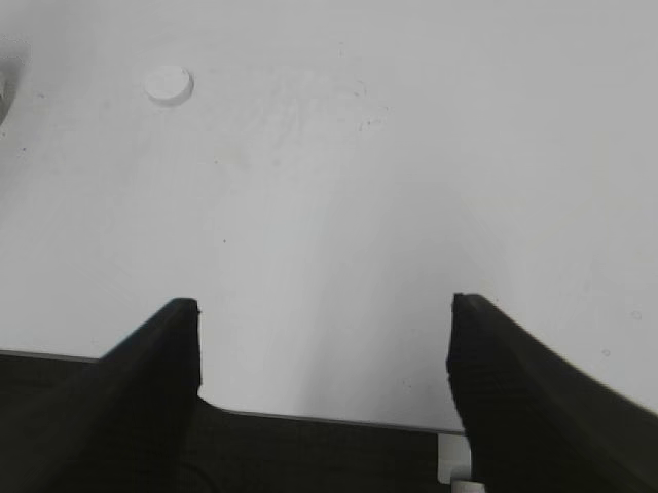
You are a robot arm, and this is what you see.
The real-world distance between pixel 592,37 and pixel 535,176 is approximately 16.9 centimeters.
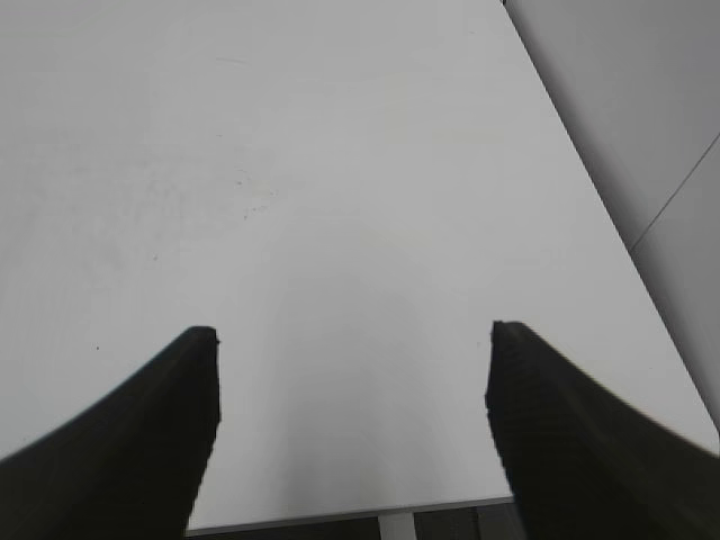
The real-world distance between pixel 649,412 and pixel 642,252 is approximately 15.9 centimeters.
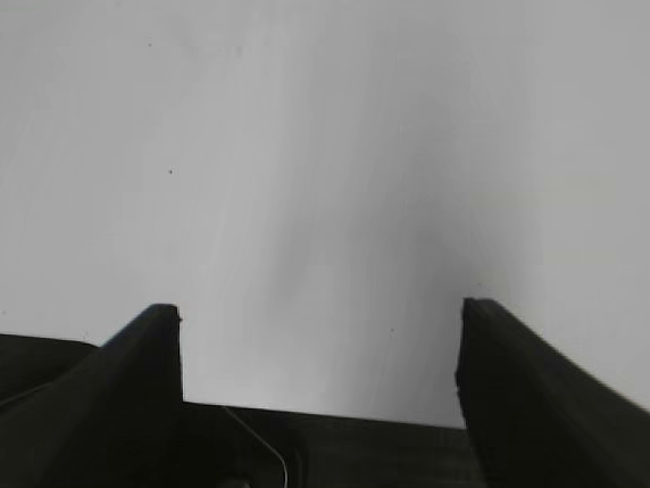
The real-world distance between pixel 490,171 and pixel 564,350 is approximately 10.2 centimeters.
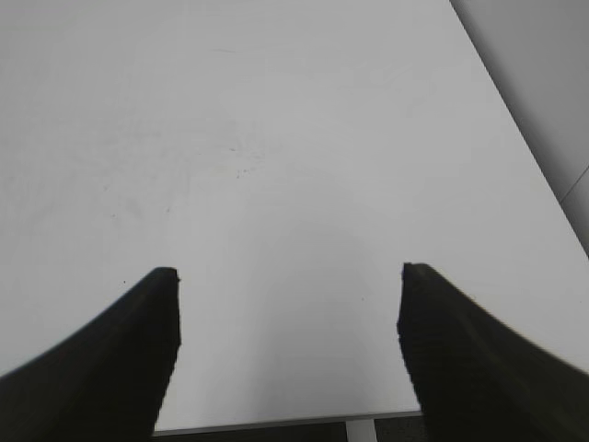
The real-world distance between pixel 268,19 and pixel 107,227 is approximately 37.7 centimeters.
